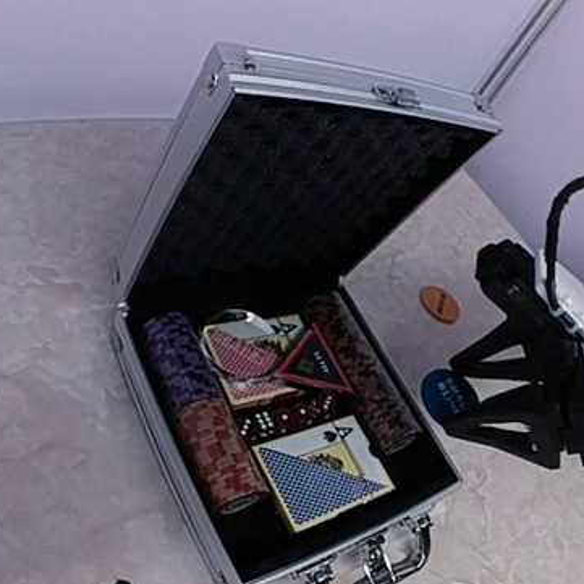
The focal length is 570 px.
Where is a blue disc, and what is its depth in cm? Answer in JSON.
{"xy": [447, 392], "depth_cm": 37.8}
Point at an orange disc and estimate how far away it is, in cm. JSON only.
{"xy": [439, 303], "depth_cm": 61.6}
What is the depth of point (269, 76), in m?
0.236
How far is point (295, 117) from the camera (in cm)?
27.3
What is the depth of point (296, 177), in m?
0.333
